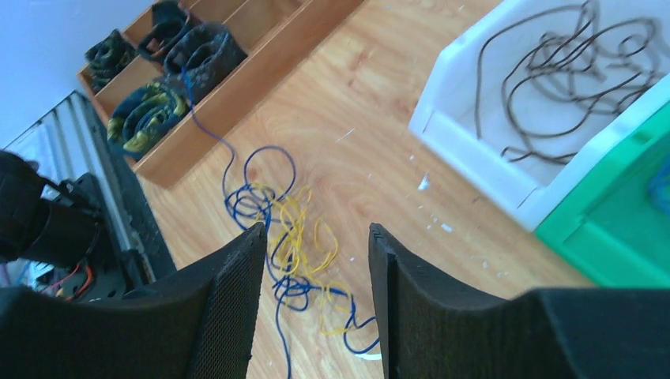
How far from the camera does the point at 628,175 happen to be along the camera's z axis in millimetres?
225

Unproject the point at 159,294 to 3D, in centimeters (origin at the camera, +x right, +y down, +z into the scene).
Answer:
(-3.7, 2.3, 7.2)

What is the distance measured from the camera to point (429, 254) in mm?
259

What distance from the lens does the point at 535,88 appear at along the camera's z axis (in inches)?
11.06

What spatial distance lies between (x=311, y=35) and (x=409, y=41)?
11.2cm

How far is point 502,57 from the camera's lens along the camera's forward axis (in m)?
0.27

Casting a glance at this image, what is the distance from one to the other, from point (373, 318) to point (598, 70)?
265 millimetres

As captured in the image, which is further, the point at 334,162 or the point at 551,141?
the point at 334,162

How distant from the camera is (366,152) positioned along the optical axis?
1.041 feet

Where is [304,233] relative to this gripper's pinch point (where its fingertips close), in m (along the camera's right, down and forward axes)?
(-0.018, 0.021, 0.154)

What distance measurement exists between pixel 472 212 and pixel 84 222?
1.265 feet

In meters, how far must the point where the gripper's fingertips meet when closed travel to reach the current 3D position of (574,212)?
0.15

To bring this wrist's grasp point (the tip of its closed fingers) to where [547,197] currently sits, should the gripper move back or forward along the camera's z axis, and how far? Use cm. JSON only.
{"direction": "forward", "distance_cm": 5.3}

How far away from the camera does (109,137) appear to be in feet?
1.16

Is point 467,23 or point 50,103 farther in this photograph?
point 50,103

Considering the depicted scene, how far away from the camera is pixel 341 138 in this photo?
1.096 ft

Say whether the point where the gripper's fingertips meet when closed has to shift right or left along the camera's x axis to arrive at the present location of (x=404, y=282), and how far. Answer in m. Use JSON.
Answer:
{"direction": "right", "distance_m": 0.023}

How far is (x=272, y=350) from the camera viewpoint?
0.27m

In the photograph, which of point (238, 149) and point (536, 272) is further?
point (238, 149)

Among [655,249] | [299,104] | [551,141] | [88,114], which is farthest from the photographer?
[88,114]

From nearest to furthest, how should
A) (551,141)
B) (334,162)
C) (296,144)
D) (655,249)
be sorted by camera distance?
(655,249), (551,141), (334,162), (296,144)

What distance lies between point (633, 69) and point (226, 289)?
33.0 centimetres

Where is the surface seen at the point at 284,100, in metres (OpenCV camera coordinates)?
(-0.053, -0.098, 0.383)

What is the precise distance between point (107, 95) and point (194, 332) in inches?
18.87

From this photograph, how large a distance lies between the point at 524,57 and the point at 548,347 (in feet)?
1.03

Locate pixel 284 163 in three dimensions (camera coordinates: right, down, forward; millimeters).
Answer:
(-48, -24, 345)

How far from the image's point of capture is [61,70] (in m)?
0.53
